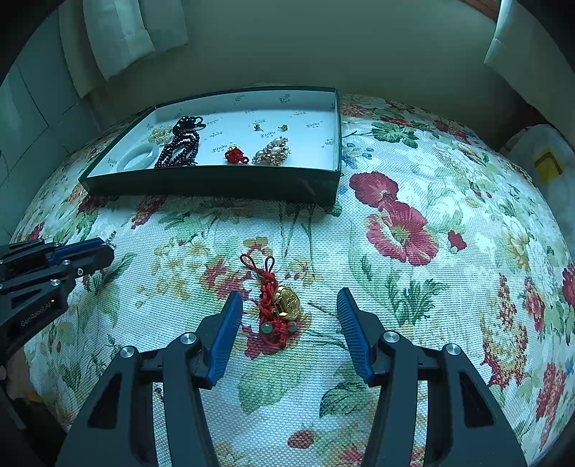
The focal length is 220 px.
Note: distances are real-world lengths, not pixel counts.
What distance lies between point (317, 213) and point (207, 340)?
0.124m

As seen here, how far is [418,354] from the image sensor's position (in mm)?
69

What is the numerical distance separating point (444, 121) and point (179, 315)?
1.785 ft

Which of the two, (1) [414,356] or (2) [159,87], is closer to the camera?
(1) [414,356]

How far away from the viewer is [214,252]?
0.154 meters

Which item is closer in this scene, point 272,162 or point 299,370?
point 299,370

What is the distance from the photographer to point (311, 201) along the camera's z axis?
6.76 inches

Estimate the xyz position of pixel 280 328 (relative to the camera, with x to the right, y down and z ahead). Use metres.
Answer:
(-0.006, 0.049, 0.115)

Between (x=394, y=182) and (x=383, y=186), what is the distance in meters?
0.015

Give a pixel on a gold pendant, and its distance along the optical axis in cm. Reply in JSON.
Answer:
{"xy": [278, 305], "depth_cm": 12.1}

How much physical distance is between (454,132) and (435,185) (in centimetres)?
26.7

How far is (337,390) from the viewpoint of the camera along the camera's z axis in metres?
0.099

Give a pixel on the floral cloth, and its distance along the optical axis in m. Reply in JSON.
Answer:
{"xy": [413, 287], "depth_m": 0.130}

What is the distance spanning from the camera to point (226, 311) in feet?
0.320

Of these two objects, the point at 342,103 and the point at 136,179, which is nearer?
the point at 136,179

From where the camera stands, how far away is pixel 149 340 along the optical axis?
0.116 m

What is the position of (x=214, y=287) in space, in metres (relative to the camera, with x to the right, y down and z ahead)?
(-0.050, 0.032, 0.138)

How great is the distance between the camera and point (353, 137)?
0.237 meters

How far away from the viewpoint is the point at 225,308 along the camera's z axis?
10.0cm
